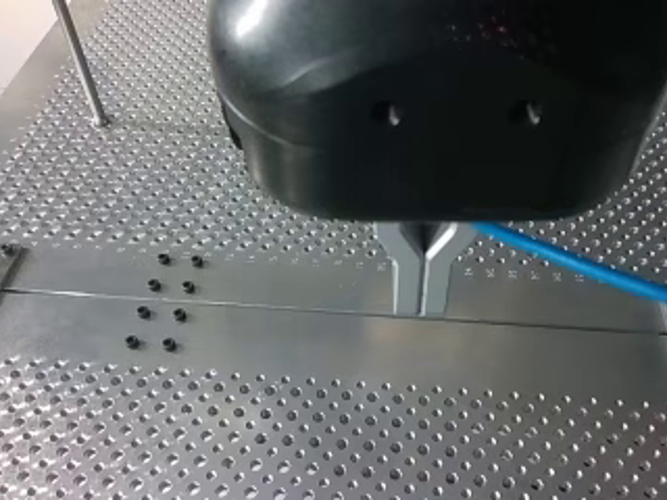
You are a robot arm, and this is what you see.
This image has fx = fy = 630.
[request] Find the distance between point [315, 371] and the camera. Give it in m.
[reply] 0.504
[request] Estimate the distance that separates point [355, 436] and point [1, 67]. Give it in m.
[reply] 1.784
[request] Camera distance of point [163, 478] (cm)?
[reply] 45.2
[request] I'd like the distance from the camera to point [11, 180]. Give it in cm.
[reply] 66.5
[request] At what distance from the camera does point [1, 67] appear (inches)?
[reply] 72.5
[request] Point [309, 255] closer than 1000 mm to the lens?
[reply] Yep.
